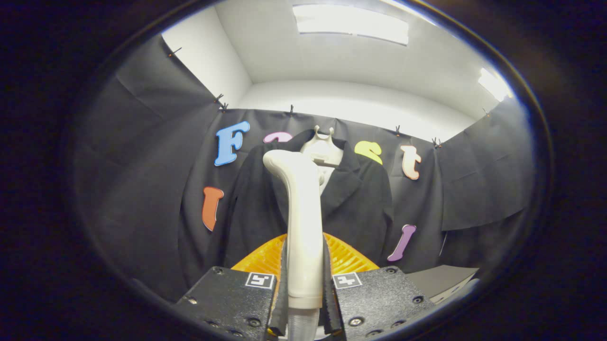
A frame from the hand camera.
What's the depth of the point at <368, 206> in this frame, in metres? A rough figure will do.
Roughly 0.33 metres from the viewpoint.
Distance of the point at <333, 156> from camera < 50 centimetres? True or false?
True
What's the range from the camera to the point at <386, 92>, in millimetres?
I'd estimate 1522 millimetres.
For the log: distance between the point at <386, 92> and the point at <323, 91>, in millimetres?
It's about 840 millimetres.
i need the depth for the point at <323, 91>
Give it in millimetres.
That's 1638 millimetres.
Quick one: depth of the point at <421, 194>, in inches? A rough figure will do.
Close to 31 inches.
